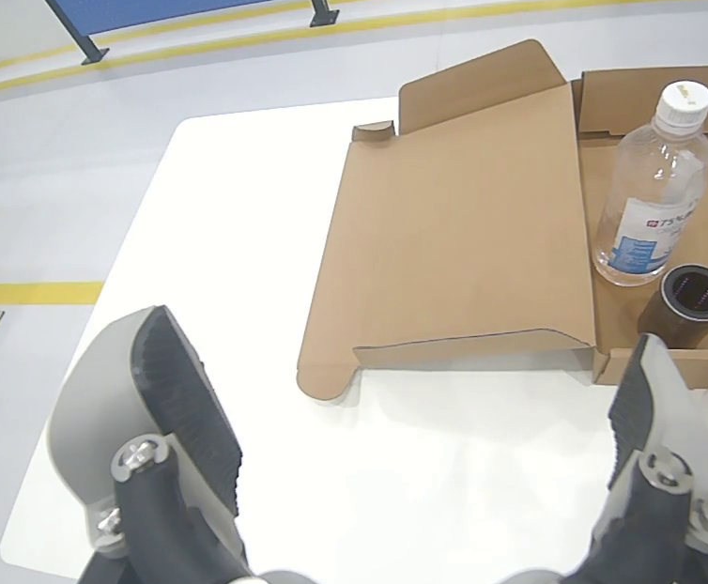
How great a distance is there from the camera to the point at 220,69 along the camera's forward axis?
94.00 inches

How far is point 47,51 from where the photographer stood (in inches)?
117.02

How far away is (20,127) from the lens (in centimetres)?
261.6

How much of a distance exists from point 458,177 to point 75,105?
2.799 m

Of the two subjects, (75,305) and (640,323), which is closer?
(640,323)

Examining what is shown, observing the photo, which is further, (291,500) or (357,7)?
(357,7)

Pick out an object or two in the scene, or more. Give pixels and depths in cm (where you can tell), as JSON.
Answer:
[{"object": "water bottle", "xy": [653, 202]}, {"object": "black cylinder", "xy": [695, 305], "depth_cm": 31.4}]

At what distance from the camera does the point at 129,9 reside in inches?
103.97

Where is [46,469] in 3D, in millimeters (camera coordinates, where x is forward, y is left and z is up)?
(472, 313, -181)

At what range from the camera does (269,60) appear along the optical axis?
231.9 cm

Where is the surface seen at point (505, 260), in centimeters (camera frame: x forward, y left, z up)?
(38.7, -13.4, 2.8)

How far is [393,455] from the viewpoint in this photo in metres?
0.377

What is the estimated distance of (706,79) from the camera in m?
0.414

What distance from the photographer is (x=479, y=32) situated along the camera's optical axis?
6.596 feet

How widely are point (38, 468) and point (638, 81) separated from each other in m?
0.737

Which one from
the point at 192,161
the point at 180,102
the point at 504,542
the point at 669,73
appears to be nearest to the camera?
the point at 504,542

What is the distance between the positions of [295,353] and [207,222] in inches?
9.26

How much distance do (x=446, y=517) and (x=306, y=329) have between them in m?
0.220
